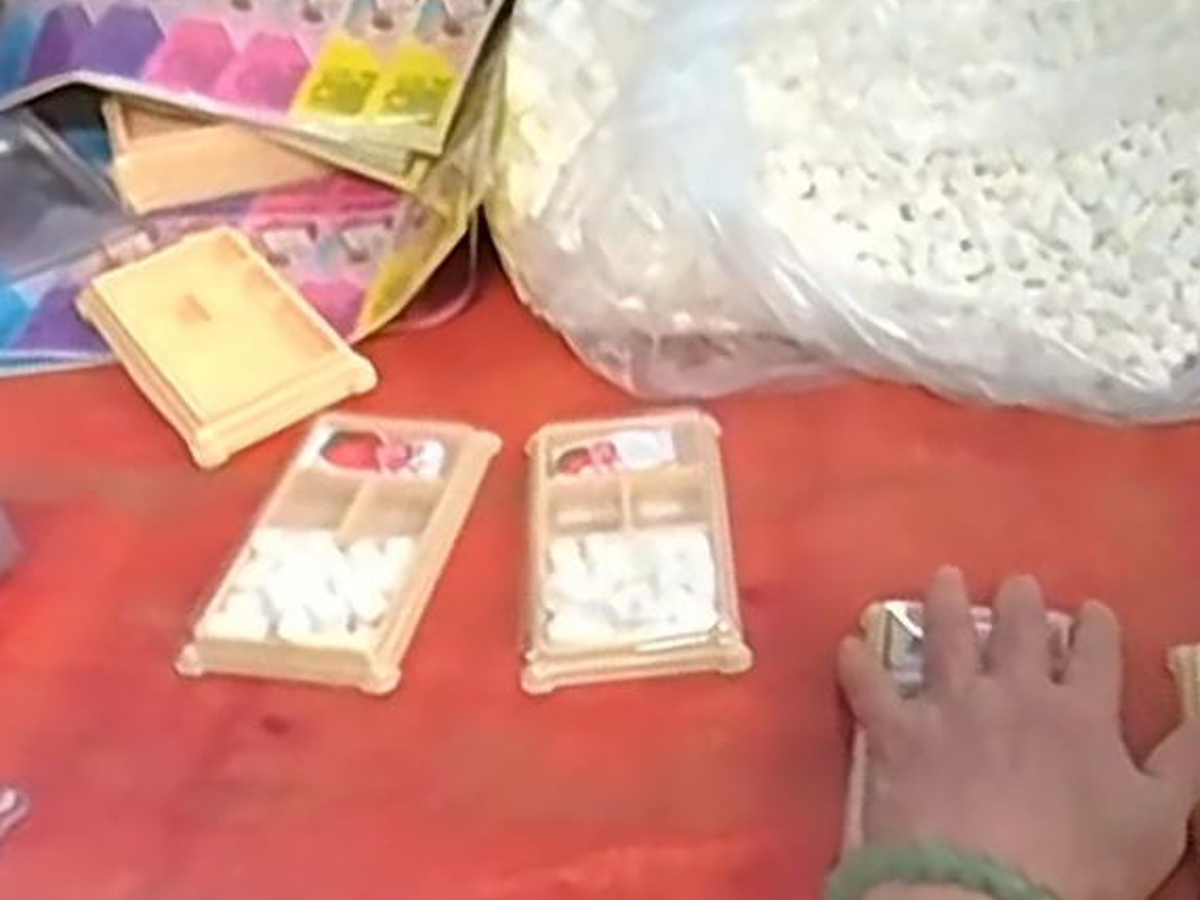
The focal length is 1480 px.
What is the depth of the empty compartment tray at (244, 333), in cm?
66.8
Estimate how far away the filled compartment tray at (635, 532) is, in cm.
57.1
